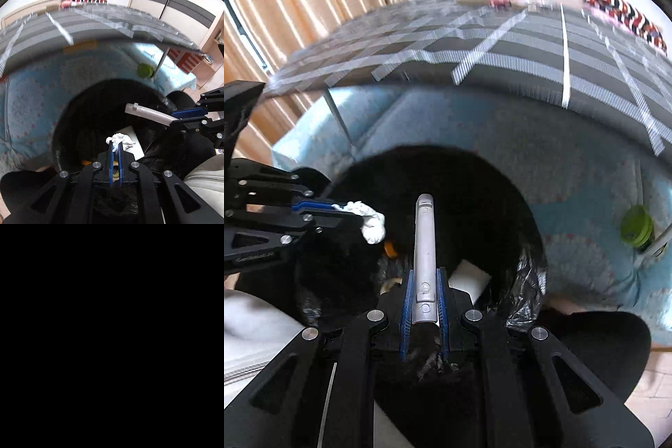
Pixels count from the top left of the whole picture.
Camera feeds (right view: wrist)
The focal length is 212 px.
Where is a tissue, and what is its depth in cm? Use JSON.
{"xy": [370, 220], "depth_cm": 17.2}
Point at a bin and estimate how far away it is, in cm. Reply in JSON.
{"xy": [528, 224], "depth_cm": 15.4}
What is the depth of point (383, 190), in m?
0.254
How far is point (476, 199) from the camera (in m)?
0.216
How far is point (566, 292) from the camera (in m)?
0.278
